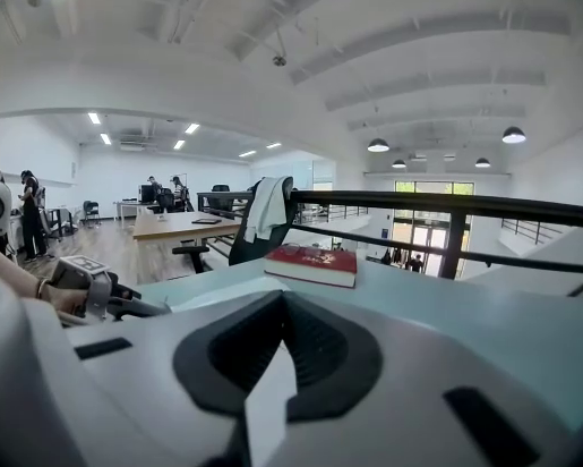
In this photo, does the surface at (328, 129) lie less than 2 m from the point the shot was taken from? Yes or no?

no

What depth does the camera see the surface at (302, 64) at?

~2.54 m

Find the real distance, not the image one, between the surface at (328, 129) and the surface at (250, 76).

~2.75 m

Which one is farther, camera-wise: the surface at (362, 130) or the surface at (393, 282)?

the surface at (362, 130)

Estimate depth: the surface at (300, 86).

~3.29 m

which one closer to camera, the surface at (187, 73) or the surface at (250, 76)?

the surface at (187, 73)

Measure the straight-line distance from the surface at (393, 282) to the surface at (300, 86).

~4.67 m

